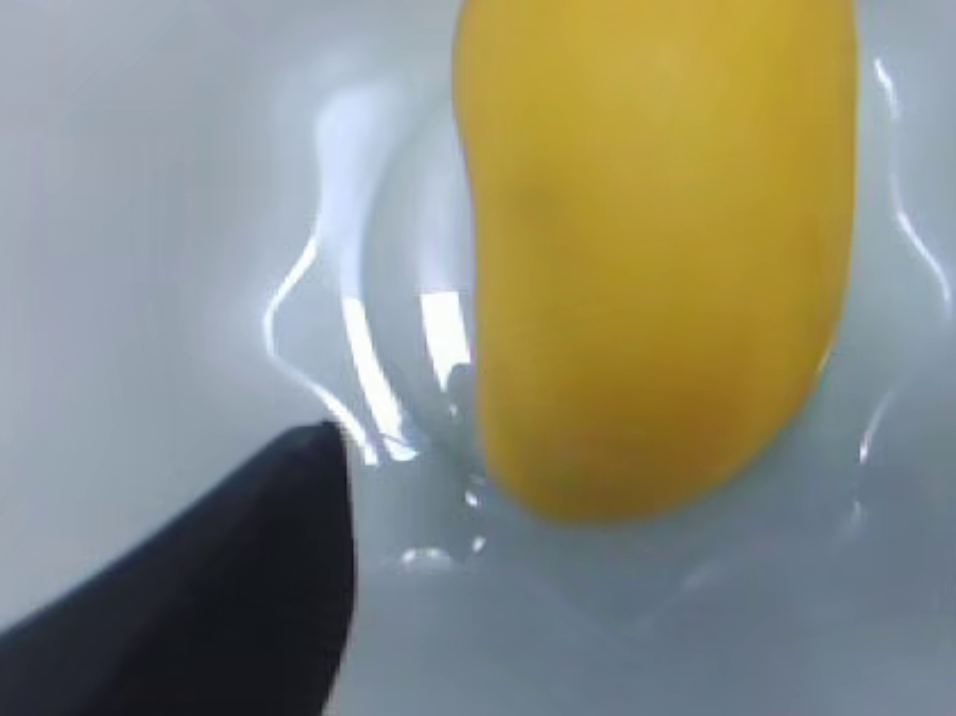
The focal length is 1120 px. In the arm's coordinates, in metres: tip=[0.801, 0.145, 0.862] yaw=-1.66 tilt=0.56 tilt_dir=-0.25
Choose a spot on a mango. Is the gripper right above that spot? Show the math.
Mango: at (655, 158)
Going straight down, the gripper lands at: (622, 504)
Error right in the image ≈ 0.002 m
Error up in the image ≈ 0.047 m
Image right, in the arm's axes = (cos(yaw), sin(yaw)) = (cos(-1.66), sin(-1.66)) = (-0.089, -0.996)
Image up, in the arm's axes = (-sin(yaw), cos(yaw)) = (0.996, -0.089)
Move = error right × image right + error up × image up = 0.002 × (-0.089, -0.996) + 0.047 × (0.996, -0.089) = (0.047, -0.006) m
Goal = tip + move = (0.801, 0.145) + (0.047, -0.006) = (0.848, 0.139) m
Distance to move = √(0.047² + (-0.006)²) = 0.047 m
Lined up (within 0.02 m)? 0.047 ≥ 0.02, so no
